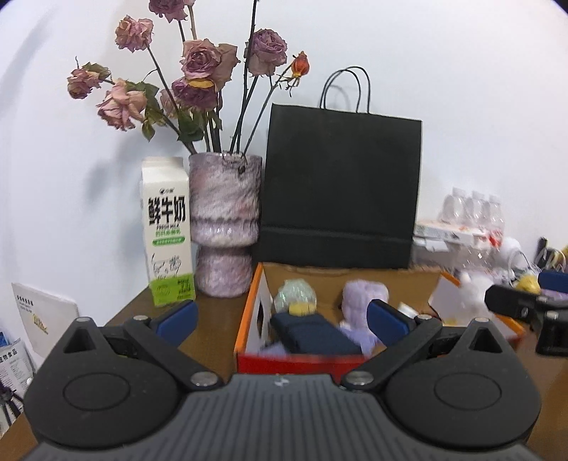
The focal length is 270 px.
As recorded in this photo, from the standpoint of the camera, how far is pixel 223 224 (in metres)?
0.396

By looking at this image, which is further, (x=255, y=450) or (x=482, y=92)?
(x=482, y=92)

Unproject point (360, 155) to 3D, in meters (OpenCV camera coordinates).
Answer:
(0.120, -0.126, 0.385)

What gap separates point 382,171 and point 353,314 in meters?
0.221

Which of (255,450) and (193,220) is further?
(193,220)

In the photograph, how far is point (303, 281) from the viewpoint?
1.258 feet

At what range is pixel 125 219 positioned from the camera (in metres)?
0.526

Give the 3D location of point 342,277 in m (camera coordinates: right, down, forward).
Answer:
(0.095, 0.066, 0.411)

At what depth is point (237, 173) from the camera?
0.388m

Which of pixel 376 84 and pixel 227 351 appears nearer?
pixel 227 351

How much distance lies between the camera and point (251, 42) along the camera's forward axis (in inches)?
10.95

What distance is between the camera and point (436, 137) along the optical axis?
0.473 metres

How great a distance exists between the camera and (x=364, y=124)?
37.6cm

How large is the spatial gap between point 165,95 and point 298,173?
10.52 inches

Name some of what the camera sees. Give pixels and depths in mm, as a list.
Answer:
- cardboard box (249,312): 258 mm

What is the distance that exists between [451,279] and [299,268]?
10.29 inches

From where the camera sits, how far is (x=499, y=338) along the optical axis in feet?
0.216

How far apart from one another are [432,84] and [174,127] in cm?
53.2
